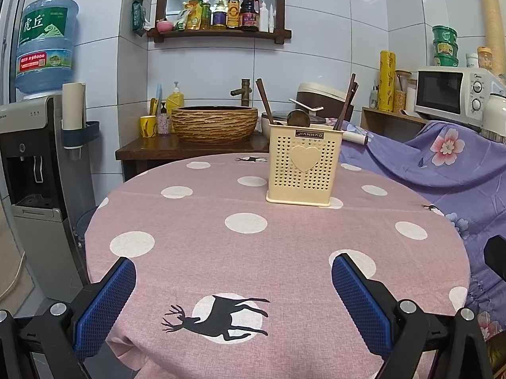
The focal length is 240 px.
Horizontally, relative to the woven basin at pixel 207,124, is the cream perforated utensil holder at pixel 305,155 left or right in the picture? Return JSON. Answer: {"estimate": "right"}
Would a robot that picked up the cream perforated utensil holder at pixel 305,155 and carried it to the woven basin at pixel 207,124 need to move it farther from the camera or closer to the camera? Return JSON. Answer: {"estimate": "farther"}
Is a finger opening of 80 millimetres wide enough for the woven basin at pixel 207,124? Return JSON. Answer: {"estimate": false}
